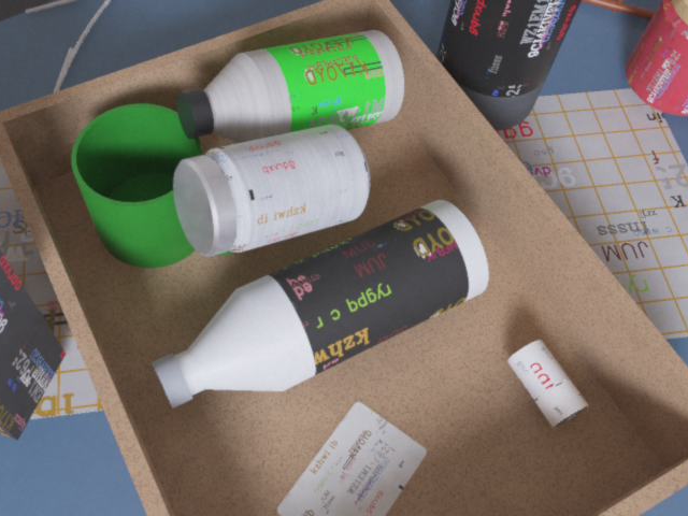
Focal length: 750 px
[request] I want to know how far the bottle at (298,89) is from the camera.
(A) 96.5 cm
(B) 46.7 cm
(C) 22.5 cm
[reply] (B)
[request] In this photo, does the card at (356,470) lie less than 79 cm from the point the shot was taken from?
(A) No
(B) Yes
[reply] (B)
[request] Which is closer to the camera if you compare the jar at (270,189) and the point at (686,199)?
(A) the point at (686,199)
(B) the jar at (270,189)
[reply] (B)
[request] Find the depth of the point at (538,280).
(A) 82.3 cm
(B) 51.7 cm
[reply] (B)
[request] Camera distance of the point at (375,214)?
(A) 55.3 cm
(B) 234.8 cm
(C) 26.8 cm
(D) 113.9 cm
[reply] (A)
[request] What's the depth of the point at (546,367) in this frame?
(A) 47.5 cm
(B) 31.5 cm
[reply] (A)
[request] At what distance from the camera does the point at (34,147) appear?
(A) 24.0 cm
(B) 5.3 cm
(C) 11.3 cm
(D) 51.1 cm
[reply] (D)
